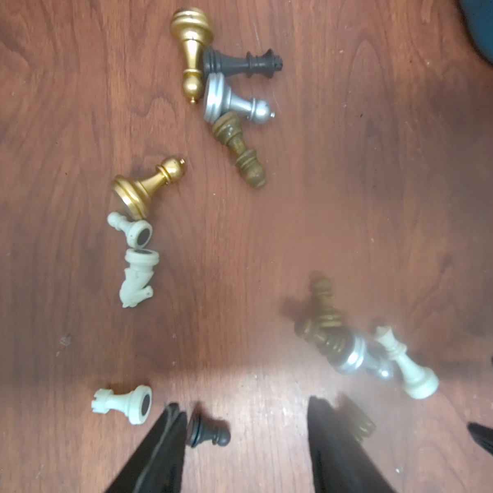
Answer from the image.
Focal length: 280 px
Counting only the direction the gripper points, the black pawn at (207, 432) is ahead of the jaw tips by 32 mm.
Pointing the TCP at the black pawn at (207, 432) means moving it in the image down.
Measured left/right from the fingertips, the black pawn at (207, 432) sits 25 mm left.
